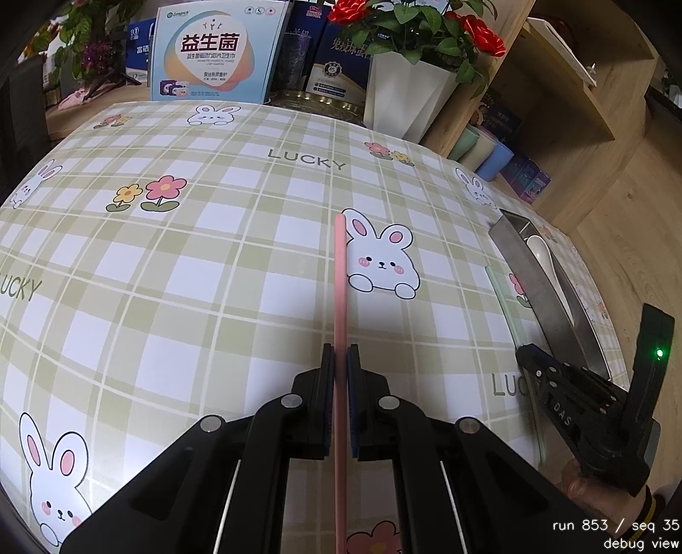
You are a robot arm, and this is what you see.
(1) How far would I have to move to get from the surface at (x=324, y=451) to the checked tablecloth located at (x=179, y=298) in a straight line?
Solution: It's about 13.2 cm.
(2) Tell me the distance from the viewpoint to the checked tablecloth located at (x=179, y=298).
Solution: 14.4 cm from the camera.
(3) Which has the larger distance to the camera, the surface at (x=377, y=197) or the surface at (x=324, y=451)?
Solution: I'd go with the surface at (x=377, y=197).
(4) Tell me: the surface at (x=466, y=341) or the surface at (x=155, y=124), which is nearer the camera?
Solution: The surface at (x=466, y=341) sits closer.
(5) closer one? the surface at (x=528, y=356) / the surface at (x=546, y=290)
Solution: The surface at (x=528, y=356), I think.
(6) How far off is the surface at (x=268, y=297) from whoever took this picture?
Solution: I'd estimate 16.6 cm.
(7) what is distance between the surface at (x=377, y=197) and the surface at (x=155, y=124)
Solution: Close to 33.4 cm.
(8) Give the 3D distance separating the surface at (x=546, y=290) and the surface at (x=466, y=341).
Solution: They're about 14.8 cm apart.
